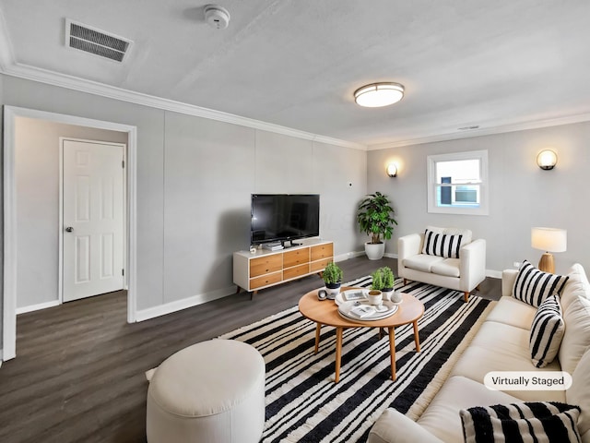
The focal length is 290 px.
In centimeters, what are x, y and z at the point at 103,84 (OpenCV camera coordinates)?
(-187, -133, 281)

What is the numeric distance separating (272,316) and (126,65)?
2795mm

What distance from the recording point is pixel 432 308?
3451 millimetres

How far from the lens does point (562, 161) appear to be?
4.13 metres

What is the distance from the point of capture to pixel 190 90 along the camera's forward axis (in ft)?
9.81

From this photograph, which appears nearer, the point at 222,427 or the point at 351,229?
the point at 222,427

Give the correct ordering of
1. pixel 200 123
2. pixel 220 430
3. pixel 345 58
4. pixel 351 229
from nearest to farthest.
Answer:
pixel 220 430 < pixel 345 58 < pixel 200 123 < pixel 351 229

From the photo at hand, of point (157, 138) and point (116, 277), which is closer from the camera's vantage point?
point (157, 138)

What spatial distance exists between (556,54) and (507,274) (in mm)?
1926

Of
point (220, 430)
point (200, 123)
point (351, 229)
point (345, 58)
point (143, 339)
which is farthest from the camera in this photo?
point (351, 229)

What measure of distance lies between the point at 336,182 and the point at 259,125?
7.03ft

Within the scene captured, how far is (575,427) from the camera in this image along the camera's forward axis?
93 centimetres

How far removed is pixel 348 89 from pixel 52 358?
3.70m

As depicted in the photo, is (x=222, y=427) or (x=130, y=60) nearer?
(x=222, y=427)

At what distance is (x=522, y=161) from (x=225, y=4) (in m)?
4.84

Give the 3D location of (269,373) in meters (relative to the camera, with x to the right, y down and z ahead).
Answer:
(-0.20, 1.18, 2.25)

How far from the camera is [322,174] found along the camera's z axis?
5.47m

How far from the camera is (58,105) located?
265cm

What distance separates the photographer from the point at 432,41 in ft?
6.70

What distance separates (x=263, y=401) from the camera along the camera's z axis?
1.61m

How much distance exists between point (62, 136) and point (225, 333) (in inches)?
128

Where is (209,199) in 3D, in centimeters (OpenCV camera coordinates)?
(-112, -29, 379)

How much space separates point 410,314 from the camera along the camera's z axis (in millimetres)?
2283
